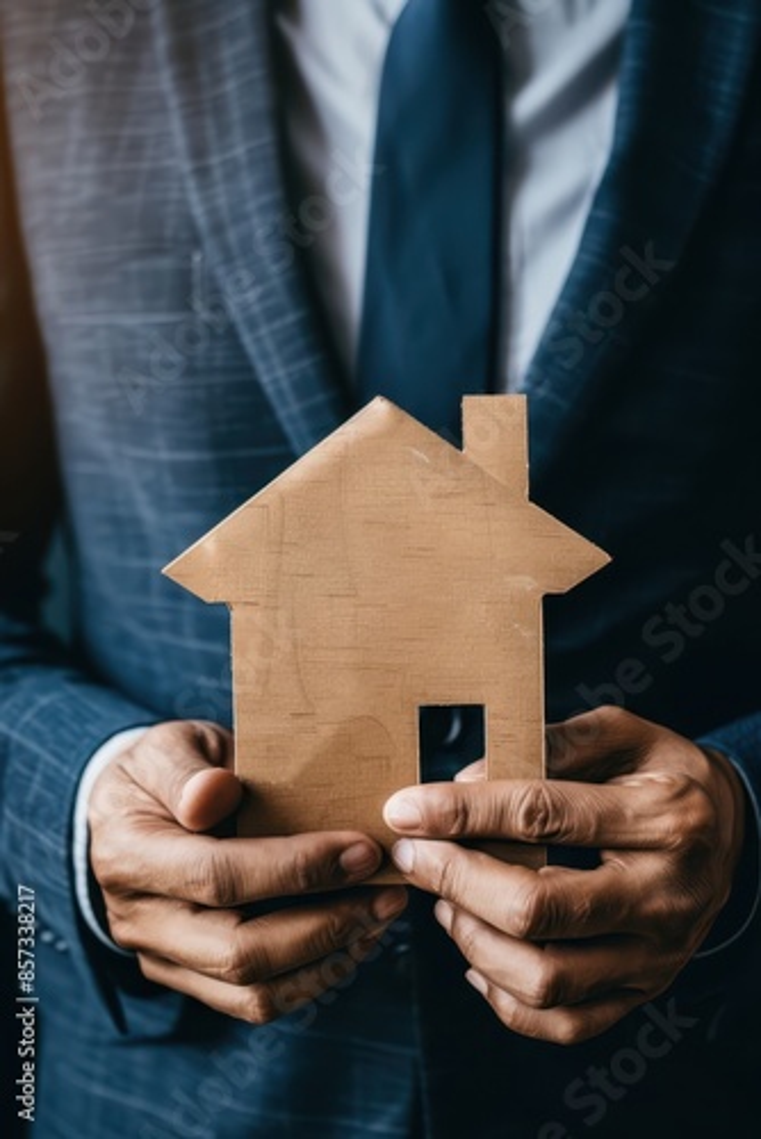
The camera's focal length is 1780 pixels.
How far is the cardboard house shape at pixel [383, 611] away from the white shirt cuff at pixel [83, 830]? The direct distance between the cardboard house shape at pixel [383, 611] and the white shirt cuff at pixel [83, 830] works out to 17.5 cm.
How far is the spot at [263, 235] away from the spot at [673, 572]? The direct distance between the spot at [263, 235] and the spot at [673, 572] works out to 20.4 cm.
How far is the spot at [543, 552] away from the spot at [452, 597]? The direct distance between the spot at [543, 552] and the spot at [452, 597] works out to 3.2 cm.
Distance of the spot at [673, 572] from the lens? In this image, the depth of the spot at [673, 572] is roughly 69.4 cm.
